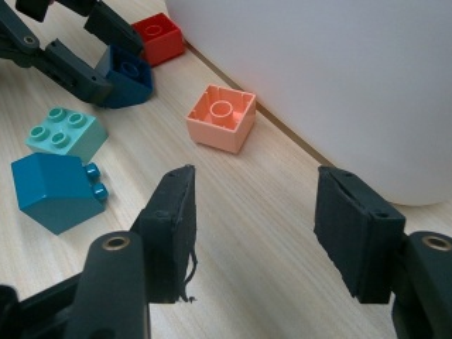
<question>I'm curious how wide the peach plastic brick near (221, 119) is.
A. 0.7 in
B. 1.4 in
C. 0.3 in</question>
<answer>B</answer>
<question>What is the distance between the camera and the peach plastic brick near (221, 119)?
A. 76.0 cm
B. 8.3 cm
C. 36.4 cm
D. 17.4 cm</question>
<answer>D</answer>
